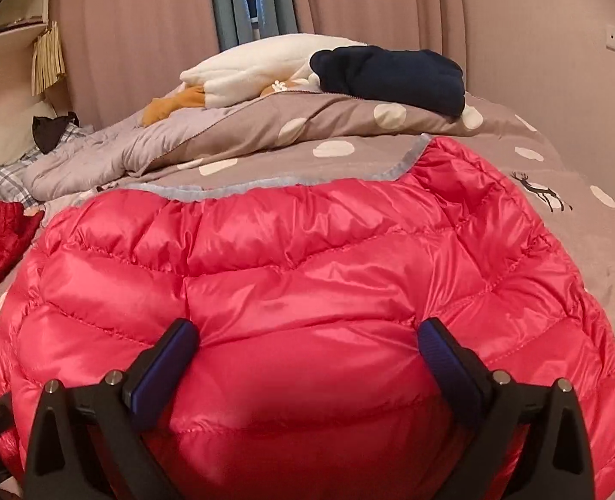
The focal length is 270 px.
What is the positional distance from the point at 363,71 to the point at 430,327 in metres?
0.42

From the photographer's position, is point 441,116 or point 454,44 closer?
point 441,116

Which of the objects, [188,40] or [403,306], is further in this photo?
[188,40]

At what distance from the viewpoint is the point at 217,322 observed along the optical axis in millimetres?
116

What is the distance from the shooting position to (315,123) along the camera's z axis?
361 millimetres

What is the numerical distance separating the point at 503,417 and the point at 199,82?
670 mm

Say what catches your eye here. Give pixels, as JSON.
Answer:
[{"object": "red puffer jacket", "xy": [291, 292]}, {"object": "spotted bedspread", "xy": [601, 241]}]

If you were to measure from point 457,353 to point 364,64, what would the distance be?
0.45 meters

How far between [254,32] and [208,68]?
0.61 metres

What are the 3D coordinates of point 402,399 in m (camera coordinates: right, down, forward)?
(0.038, 0.060, 0.088)

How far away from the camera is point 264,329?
11.2 cm

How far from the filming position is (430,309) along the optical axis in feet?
0.39

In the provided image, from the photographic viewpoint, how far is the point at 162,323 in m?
0.12

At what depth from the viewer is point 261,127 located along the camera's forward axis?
0.35 metres

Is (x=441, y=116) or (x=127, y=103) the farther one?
(x=127, y=103)

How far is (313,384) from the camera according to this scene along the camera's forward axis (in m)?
0.09

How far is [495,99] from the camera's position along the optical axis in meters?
0.78

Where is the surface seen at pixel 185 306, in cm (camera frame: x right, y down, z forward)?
(-6.3, 2.9, 12.3)
